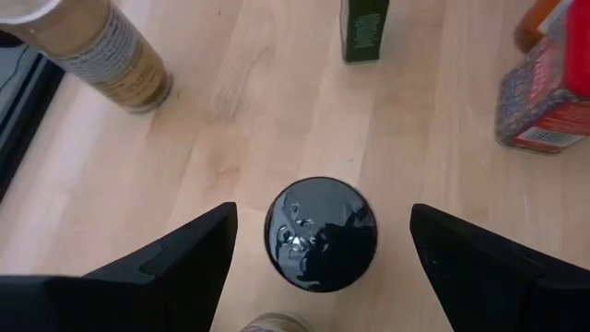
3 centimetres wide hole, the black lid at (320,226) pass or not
no
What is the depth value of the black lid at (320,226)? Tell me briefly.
Looking through the camera, the black lid at (320,226) is about 10.9 centimetres away.
